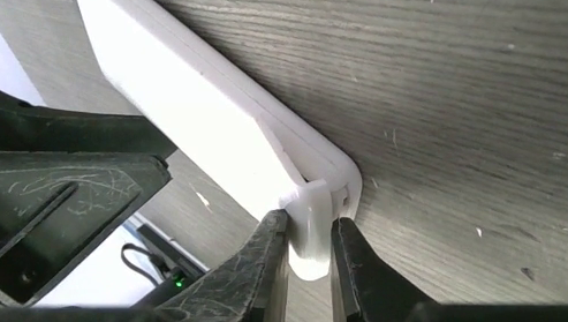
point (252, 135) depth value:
15.3 cm
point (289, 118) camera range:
15.4 cm
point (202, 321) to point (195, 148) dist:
12.6 cm
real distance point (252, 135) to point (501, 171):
7.4 cm
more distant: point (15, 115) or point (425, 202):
Point (15, 115)
